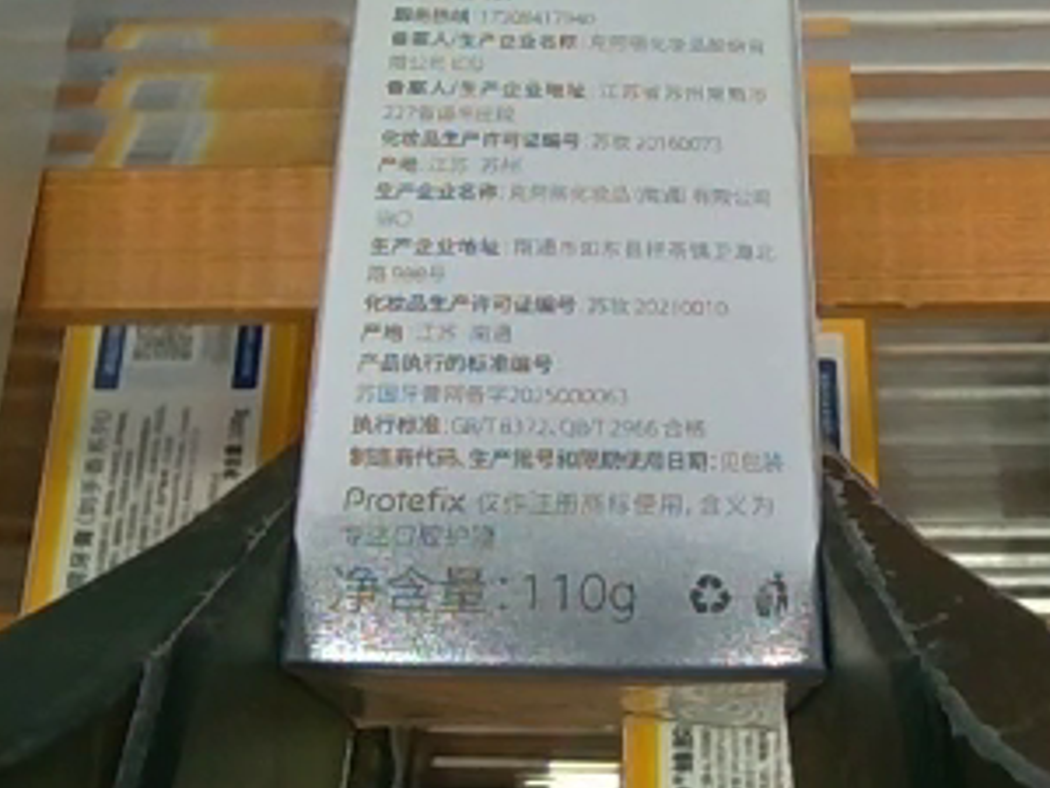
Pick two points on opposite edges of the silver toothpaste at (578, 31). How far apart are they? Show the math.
Real size ≈ 4.3 cm
Edge pixels: (355, 31), (796, 31)
Size in pixels = 796 - 355 = 441 px
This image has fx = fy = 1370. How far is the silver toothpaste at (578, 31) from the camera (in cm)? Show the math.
Distance from the camera = focal length × real size / size in pixels = 1370 × 4.3 / 441 = 13.4 cm
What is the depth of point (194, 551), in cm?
10.5
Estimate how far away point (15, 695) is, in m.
0.078
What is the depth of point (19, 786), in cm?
6.2
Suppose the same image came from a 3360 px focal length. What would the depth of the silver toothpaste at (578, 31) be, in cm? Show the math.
Distance from the camera = focal length × real size / size in pixels = 3360 × 4.3 / 441 = 32.8 cm
